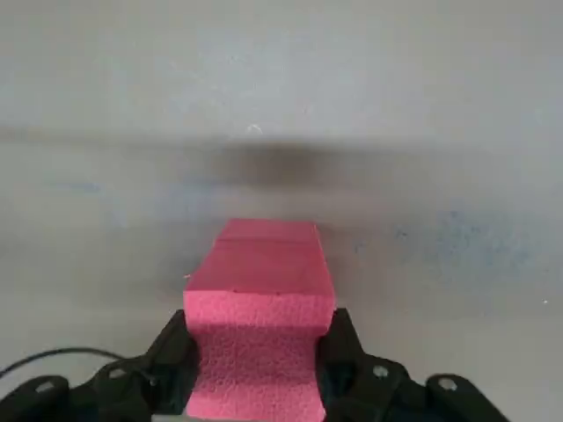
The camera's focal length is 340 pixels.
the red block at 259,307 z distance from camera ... 0.12 m
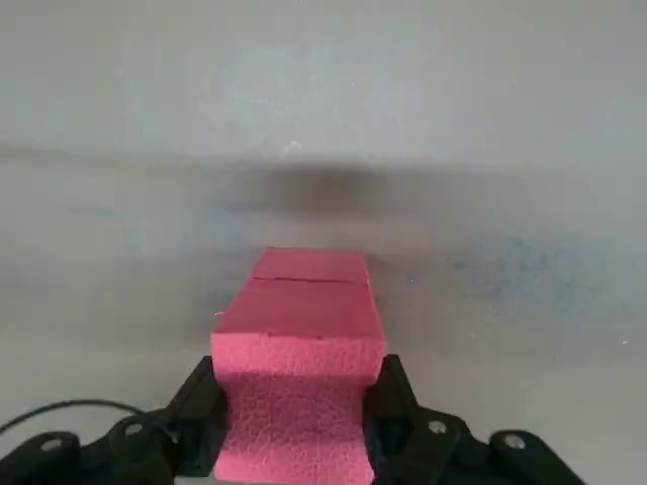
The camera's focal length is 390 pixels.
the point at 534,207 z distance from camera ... 0.24 m
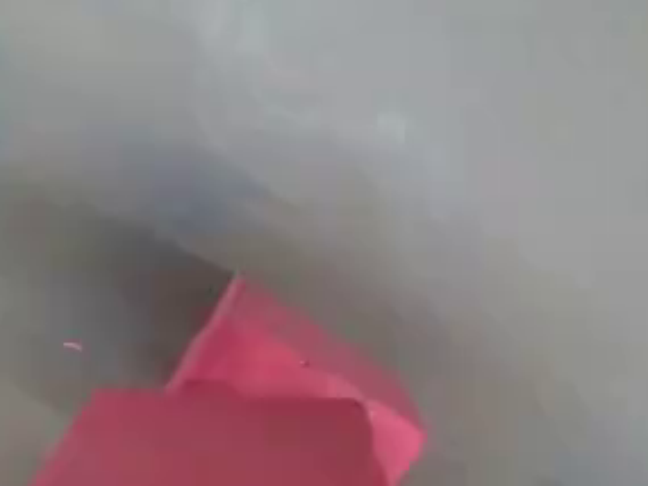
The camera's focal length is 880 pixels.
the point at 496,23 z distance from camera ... 0.27 m
